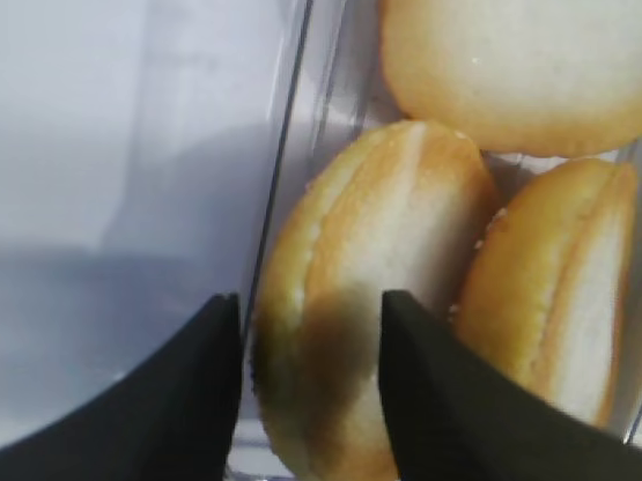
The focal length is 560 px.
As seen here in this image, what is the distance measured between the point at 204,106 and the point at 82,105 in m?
0.03

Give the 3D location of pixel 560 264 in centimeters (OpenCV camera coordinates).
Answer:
(4.8, 0.5, 11.5)

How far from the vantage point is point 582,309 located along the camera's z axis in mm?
128

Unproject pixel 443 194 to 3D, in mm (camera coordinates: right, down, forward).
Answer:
(29, -11, 136)

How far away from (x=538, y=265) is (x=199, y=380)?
71 millimetres

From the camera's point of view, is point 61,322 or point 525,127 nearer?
point 525,127

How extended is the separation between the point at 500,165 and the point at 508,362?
7.9cm

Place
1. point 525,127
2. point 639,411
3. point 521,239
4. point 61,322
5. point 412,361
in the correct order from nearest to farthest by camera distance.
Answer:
point 412,361 → point 521,239 → point 525,127 → point 61,322 → point 639,411

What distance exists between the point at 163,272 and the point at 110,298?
0.02 metres

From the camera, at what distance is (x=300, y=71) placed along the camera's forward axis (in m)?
0.16

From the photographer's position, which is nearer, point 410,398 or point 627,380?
point 410,398

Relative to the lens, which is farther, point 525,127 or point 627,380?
point 627,380

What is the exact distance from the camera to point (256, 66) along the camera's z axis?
0.522ft

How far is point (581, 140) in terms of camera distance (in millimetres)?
151

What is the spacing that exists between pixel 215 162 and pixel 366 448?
89 mm

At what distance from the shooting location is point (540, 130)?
14.9 cm

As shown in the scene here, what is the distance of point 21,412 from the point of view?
182 millimetres

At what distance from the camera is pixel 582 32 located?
13.6 centimetres

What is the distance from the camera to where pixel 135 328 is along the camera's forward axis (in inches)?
7.04

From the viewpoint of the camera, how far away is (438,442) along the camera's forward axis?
0.260 ft

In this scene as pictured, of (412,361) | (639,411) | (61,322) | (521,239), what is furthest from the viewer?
(639,411)

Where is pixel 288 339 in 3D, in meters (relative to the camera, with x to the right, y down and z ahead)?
(-0.006, 0.020, 0.113)

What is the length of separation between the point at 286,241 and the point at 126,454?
0.06 m
